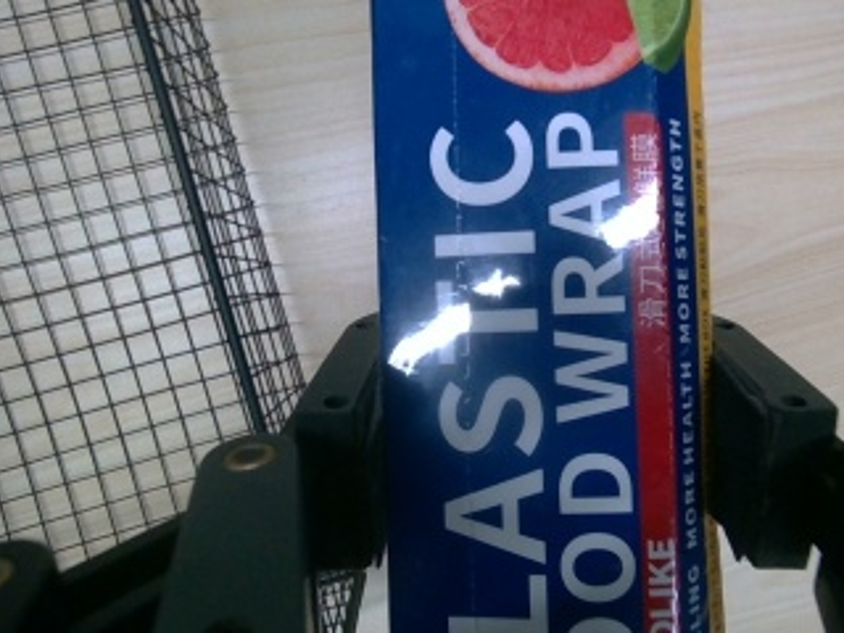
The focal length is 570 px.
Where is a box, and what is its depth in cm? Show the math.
Position in the image: (544, 320)
Edge pixels: (383, 320), (705, 310)
Size in pixels = sqrt((705 - 383)^2 + (320 - 310)^2) = 322 px
Real size: about 4.1 cm
Depth = focal length * real size / size in pixels = 570 * 4.1 / 322 = 7.3 cm
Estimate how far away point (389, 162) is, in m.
0.07
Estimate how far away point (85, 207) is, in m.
0.23
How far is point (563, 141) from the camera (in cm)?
7.2
